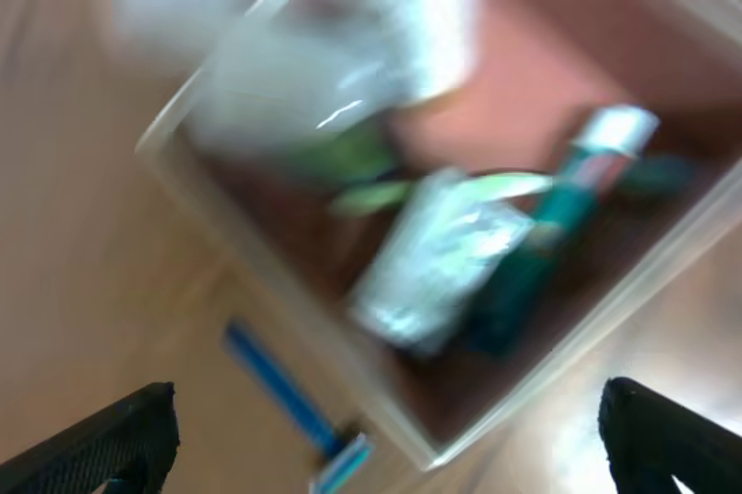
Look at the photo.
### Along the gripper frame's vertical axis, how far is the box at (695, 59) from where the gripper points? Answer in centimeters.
You need 6.2cm up.

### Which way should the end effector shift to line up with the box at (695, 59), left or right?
Looks like right.

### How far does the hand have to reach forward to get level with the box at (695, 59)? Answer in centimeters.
Close to 12.6cm.

